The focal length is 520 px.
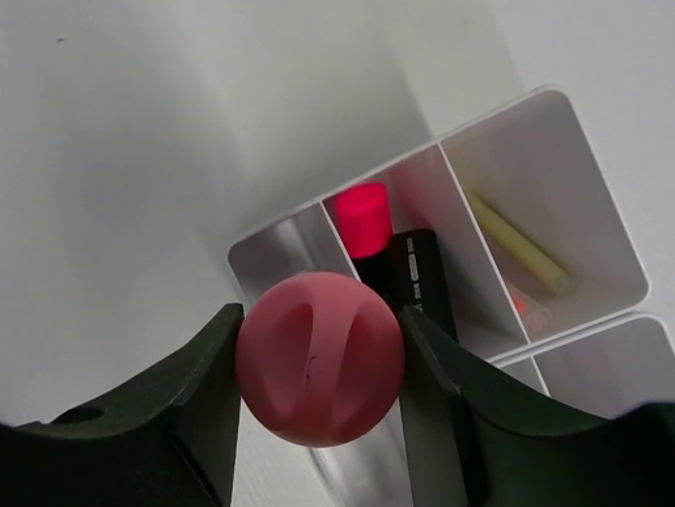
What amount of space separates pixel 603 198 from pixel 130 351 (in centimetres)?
24.9

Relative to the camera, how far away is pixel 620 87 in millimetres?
354

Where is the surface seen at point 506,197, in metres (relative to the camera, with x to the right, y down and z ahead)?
(0.086, -0.029, 0.262)

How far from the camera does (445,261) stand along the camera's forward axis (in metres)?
0.252

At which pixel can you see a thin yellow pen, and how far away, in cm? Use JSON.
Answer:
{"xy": [518, 243], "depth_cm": 25.7}

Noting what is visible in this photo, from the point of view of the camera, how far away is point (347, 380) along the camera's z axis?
121 millimetres

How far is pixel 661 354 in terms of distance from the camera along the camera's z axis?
210 mm

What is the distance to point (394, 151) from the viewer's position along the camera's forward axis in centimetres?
31.9

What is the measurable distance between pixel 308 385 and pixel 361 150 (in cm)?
21.9

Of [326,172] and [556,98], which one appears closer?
[556,98]

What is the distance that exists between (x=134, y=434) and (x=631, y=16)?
417mm

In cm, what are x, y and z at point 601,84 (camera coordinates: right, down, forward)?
(18.1, -11.6, 35.1)

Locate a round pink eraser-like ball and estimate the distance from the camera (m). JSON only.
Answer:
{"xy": [319, 358], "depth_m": 0.118}

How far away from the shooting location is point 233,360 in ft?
0.398

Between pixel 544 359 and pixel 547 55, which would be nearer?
pixel 544 359

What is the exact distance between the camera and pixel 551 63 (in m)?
0.342

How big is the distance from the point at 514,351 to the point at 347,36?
211 mm

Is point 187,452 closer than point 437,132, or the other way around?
point 187,452

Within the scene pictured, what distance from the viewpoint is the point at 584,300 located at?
22.4cm
